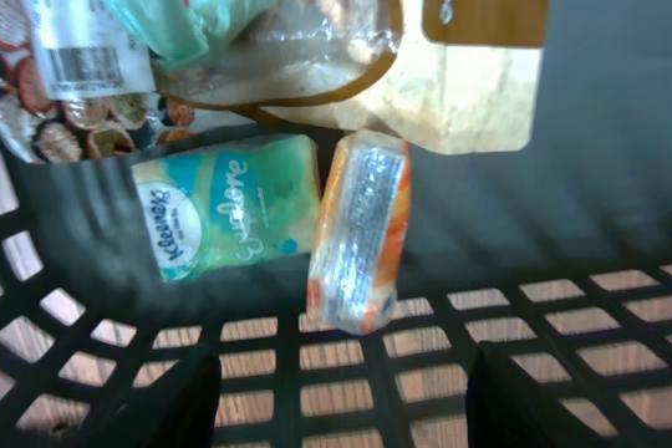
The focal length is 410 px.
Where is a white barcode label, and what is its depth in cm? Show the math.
Position in the image: (92, 57)
Opposite edges: (33, 51), (137, 41)
Apparent size = √((137 - 33)² + (51 - 41)²) = 104 px
True size ≈ 3.7 cm
Distance = focal length · true size / apparent size = 410 · 3.7 / 104 = 14.6 cm
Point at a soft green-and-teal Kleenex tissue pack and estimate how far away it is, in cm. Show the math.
Position in the image: (230, 193)
Opposite edges: (146, 224), (317, 185)
Apparent size = √((317 - 146)² + (224 - 185)²) = 175 px
True size ≈ 7.2 cm
Distance = focal length · true size / apparent size = 410 · 7.2 / 175 = 16.9 cm
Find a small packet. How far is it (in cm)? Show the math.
Position in the image: (362, 223)
Opposite edges: (318, 226), (403, 238)
Apparent size = √((403 - 318)² + (238 - 226)²) = 86 px
True size ≈ 3.4 cm
Distance = focal length · true size / apparent size = 410 · 3.4 / 86 = 16.2 cm
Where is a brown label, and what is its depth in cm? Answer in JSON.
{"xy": [462, 23], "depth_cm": 15.8}
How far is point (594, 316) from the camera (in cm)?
17.4
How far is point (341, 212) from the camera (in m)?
0.156
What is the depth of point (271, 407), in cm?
14.6
